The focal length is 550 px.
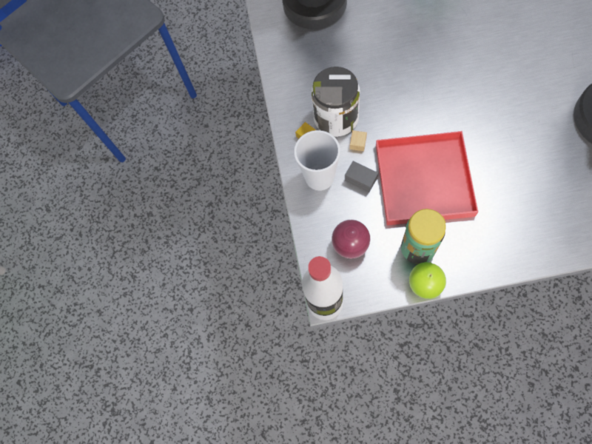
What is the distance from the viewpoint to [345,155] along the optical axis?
1029mm

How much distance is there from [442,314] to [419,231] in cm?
108.3

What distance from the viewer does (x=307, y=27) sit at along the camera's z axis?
1122 mm

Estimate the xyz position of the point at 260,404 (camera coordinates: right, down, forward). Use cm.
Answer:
(-11.7, 59.3, 179.4)

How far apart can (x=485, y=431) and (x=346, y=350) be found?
0.491 metres

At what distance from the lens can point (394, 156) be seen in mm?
1016

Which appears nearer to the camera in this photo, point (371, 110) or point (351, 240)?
point (351, 240)

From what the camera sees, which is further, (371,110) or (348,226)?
(371,110)

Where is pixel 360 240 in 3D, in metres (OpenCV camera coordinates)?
(0.106, 0.031, 0.907)

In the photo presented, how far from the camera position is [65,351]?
1.906 metres

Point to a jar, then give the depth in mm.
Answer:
(335, 101), 942 mm

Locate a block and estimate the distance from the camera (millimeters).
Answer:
(358, 140), 1014 millimeters

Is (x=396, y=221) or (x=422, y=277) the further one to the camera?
(x=396, y=221)

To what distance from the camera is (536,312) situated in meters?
1.819

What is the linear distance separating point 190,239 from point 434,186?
120.4 centimetres

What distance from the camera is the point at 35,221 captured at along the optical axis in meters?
2.084

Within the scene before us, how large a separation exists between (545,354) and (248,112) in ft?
4.480

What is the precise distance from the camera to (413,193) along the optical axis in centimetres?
98.9

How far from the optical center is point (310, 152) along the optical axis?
98.0 cm
